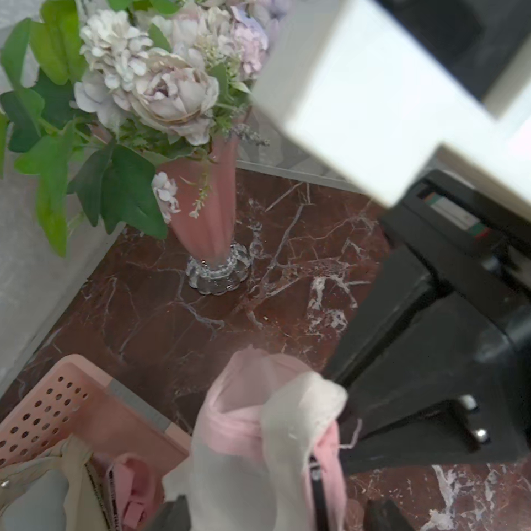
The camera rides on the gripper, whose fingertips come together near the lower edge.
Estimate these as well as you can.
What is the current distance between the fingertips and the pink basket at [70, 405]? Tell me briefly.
40.4 centimeters in a straight line.
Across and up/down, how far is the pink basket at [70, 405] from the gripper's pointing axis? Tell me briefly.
The gripper should go 23.3 centimeters left and 19.3 centimeters down.
